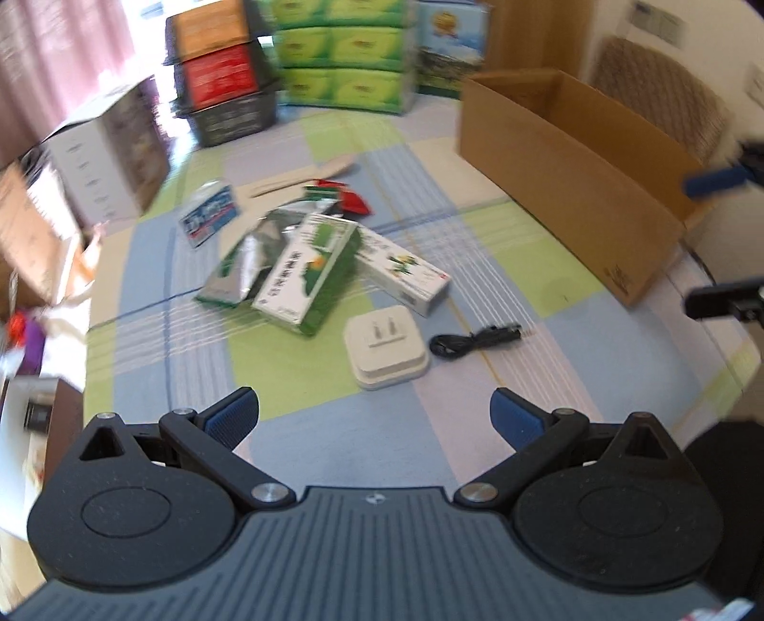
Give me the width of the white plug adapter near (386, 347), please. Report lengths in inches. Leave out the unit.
2.5
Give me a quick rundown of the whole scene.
A two-fingered gripper with dark grey and blue parts points at a cluttered table. In the middle are a white plug adapter, a coiled cable, a few small cartons and some shiny packaging. An open cardboard box is at the right, with stacked green packs and more boxes towards the back and left.
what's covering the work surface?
A pastel checked tablecloth
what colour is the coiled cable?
Black
